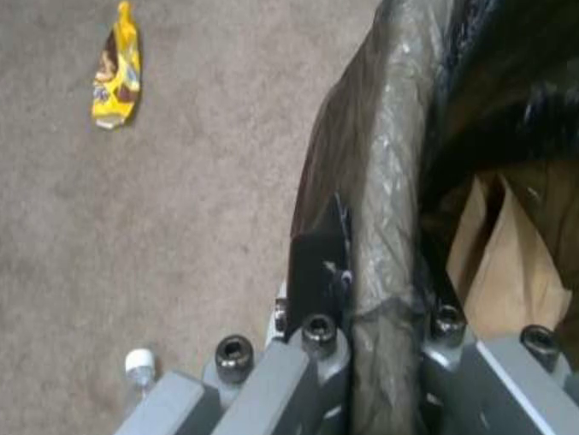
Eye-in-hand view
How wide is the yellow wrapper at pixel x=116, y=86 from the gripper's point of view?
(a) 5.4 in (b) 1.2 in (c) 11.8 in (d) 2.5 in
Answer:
d
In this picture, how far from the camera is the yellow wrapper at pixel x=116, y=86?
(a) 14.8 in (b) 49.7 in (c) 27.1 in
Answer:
c
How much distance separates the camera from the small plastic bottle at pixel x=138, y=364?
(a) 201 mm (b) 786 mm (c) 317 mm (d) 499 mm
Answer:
d
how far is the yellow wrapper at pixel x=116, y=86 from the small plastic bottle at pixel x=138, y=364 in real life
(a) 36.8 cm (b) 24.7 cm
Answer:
a
